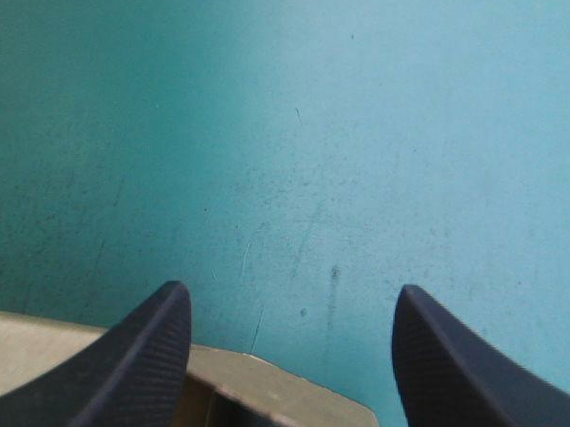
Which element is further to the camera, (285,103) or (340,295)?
(285,103)

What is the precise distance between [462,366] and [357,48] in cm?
37.8

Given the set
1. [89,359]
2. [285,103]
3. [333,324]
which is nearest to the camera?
[89,359]

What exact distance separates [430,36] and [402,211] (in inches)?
6.40

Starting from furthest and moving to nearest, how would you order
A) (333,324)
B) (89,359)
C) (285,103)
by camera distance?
(285,103)
(333,324)
(89,359)

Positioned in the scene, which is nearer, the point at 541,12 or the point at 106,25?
the point at 541,12

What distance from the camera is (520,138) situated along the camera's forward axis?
374mm

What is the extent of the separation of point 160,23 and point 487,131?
31.6 cm

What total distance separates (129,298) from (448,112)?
0.985 ft

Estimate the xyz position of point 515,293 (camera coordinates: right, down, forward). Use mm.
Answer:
(166, 57, 344)

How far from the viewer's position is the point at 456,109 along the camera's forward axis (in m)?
0.388

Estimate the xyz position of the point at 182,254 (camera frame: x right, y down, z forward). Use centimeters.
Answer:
(-8.4, 3.3, 38.5)

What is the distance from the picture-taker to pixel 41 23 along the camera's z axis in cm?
46.8

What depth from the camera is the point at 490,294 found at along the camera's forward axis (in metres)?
0.346

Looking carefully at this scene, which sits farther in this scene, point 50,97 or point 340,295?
point 50,97

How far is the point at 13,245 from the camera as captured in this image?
1.331 ft

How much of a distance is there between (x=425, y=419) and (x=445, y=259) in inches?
10.75

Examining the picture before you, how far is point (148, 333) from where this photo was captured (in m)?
0.093

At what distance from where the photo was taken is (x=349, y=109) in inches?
15.81

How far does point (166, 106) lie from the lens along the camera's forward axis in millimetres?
425

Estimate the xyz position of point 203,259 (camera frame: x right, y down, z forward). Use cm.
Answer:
(-6.6, 3.7, 38.1)

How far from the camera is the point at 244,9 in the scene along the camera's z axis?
44.3 cm

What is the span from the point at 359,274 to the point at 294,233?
0.060 metres
